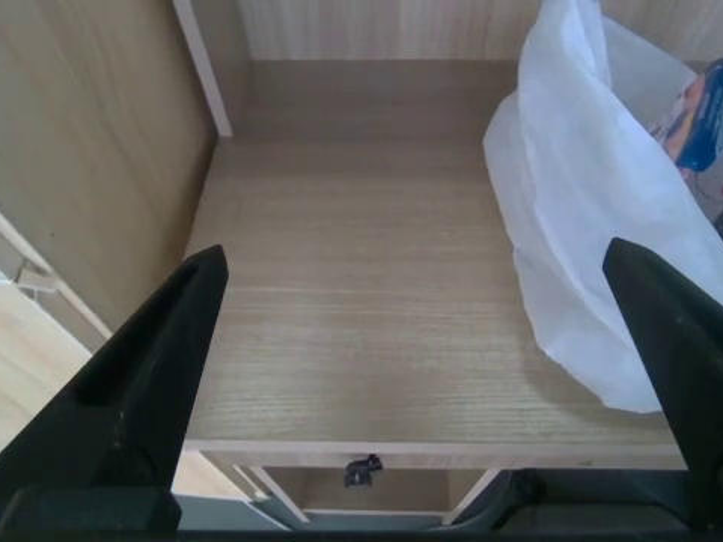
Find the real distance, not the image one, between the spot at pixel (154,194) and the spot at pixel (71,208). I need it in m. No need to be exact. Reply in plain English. Somewhere around 0.11 m.
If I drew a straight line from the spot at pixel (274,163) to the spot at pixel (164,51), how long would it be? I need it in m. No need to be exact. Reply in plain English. approx 0.14 m
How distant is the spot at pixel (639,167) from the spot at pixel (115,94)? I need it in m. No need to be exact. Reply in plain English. It's about 0.38 m.
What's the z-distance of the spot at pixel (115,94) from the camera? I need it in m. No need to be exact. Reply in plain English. Around 0.38 m.
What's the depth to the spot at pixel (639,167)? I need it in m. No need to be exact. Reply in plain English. It's 0.33 m away.
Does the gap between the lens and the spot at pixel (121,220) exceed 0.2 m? yep
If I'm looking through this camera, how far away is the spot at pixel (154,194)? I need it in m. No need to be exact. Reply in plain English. Looks like 0.44 m.
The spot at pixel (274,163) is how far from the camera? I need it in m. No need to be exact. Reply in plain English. Roughly 0.52 m from the viewpoint.
